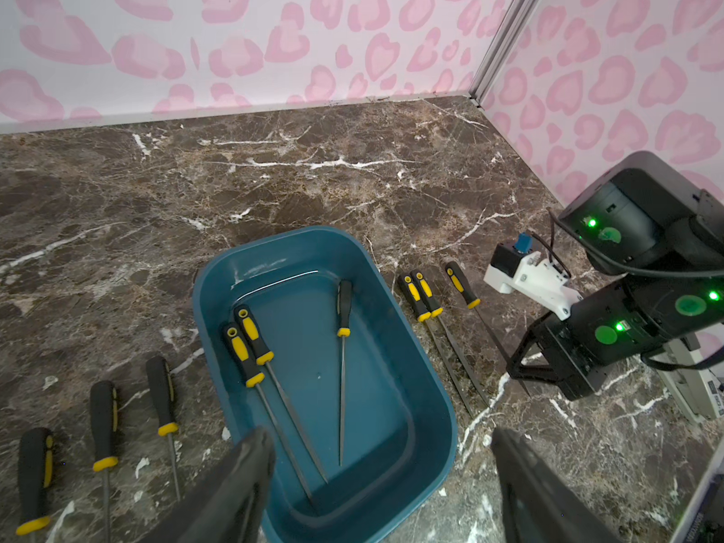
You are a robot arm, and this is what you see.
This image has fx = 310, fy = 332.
[INFO] the storage box near (430,405) fingertip range: 8.1 in
